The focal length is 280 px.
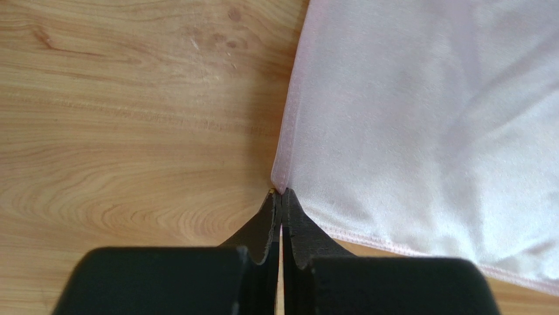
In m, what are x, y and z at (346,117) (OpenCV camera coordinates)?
(0.031, -0.021, 0.139)

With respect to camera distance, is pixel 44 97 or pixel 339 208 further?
pixel 339 208

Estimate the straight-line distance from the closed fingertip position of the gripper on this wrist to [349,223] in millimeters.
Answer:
49

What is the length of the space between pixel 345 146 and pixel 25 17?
0.480 feet

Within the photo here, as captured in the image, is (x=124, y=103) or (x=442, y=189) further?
(x=442, y=189)

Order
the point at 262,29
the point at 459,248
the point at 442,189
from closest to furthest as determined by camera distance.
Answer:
the point at 262,29
the point at 442,189
the point at 459,248

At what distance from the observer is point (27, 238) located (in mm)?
165

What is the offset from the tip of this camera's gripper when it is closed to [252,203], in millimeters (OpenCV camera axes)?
(-17, 6, 11)

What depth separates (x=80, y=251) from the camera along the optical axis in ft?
0.565

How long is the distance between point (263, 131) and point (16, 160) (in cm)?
12.5

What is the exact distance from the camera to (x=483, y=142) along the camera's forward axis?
5.85 inches

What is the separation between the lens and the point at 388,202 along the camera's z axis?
0.164m

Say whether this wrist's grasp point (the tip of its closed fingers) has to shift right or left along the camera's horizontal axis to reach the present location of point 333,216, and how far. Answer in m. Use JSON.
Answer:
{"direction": "right", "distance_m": 0.030}

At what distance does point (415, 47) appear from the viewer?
0.124m

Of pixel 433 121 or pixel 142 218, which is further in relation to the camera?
pixel 142 218

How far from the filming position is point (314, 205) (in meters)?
0.161

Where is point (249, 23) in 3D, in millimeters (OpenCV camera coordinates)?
(-14, -56, 116)

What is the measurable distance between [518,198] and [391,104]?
106 mm

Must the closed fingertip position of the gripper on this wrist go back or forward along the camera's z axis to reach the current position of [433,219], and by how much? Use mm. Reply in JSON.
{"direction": "forward", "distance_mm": 22}

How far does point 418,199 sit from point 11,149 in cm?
21.6

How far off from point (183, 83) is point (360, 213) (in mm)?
119

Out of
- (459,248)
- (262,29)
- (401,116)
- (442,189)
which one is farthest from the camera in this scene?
(459,248)

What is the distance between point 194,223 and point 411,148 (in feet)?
0.421

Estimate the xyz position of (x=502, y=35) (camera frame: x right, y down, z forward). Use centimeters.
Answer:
(9.6, -5.5, 12.3)

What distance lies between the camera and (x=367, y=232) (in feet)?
0.569

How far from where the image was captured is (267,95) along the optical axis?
13.1cm

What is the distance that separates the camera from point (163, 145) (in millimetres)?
141
